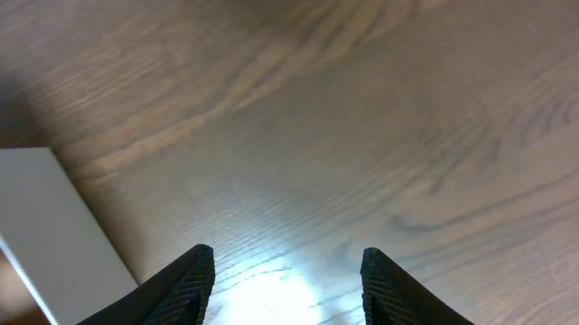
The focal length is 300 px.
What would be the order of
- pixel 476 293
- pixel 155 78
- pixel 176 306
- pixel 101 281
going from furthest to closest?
1. pixel 476 293
2. pixel 155 78
3. pixel 101 281
4. pixel 176 306

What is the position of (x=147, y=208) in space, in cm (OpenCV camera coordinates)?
(-15.2, 4.9, 31.7)

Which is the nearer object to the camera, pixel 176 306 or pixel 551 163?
pixel 176 306

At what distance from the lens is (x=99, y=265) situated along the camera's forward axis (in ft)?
0.936

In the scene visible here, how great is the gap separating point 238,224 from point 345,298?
14.4cm

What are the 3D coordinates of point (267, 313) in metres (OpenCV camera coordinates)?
(-0.024, 0.167, 0.329)

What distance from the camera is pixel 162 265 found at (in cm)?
32.2

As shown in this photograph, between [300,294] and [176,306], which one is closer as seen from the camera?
[176,306]

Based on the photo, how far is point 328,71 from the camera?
31.2cm

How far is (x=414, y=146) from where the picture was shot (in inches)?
12.58

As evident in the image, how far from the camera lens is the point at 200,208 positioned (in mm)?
318

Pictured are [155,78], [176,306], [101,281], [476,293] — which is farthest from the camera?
[476,293]

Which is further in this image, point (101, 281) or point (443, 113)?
point (443, 113)

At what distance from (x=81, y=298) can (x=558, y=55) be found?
51.9cm

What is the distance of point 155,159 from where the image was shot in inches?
12.35

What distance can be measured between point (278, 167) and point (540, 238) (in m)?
0.301

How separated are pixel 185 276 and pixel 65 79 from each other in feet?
1.093

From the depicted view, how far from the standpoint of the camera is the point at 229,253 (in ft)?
1.058

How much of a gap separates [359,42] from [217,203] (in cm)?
22.7

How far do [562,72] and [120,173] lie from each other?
0.484 m

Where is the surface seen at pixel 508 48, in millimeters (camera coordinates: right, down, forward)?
(233, -121, 315)

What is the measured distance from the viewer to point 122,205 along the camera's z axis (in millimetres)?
316

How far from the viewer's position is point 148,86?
12.13 inches
